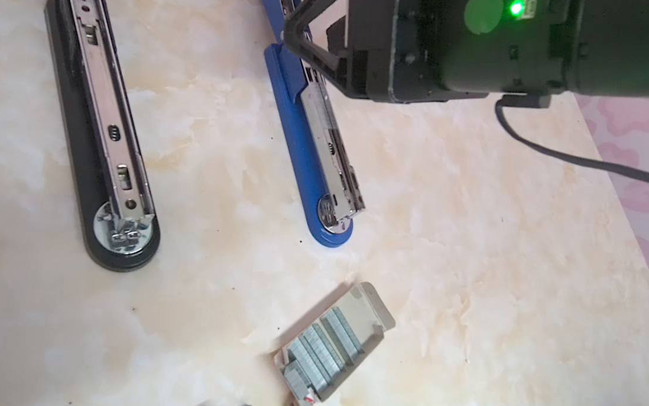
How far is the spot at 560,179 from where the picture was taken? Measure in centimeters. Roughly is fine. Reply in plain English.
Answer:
From the viewpoint of this photo, the spot at 560,179 is 52 cm away.
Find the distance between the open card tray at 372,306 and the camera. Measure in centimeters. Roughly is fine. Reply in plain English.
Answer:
The camera is separated from the open card tray at 372,306 by 29 cm.
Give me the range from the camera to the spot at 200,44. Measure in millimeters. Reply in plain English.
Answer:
Looking through the camera, the spot at 200,44 is about 285 mm away.
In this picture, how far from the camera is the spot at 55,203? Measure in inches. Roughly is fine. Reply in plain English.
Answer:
The camera sees the spot at 55,203 at a depth of 8 in.
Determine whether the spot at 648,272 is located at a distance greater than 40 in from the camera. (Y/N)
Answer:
N
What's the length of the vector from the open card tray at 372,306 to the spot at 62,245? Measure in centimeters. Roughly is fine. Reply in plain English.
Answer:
The real-world distance between the open card tray at 372,306 and the spot at 62,245 is approximately 20 cm.
